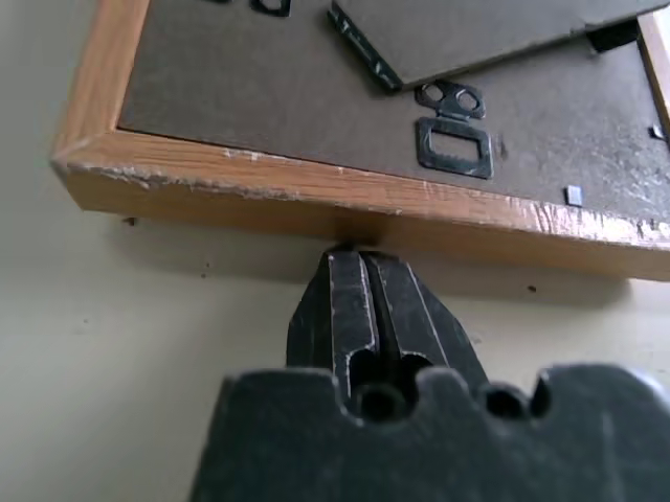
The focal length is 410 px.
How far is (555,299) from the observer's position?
0.451 feet

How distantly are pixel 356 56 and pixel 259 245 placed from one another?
5.8 cm

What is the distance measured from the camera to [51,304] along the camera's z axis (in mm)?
92

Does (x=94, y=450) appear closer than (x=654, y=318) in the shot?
Yes

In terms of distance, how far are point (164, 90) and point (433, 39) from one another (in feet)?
0.26

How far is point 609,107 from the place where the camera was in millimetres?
147

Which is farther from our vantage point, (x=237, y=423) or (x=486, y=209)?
(x=486, y=209)

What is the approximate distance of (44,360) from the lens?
8.8 cm

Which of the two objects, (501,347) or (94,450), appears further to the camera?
(501,347)

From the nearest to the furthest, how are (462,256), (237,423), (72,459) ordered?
(237,423), (72,459), (462,256)

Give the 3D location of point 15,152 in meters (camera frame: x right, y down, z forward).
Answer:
(-0.076, -0.024, 0.099)

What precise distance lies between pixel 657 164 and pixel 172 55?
0.16 m

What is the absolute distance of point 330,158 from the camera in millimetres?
96

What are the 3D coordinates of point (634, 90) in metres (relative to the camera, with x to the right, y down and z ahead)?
(0.117, -0.061, 0.156)

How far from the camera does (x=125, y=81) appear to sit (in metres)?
0.09

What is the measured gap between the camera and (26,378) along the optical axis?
8.6cm

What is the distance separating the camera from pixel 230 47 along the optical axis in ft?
0.33

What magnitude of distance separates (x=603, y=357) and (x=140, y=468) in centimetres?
13.8

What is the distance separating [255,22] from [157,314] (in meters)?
0.08

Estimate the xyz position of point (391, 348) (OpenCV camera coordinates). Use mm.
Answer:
(10, 16, 67)

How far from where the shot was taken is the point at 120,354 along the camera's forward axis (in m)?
0.09

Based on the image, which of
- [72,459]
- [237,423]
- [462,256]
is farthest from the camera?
[462,256]

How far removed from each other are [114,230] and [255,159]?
0.04 metres
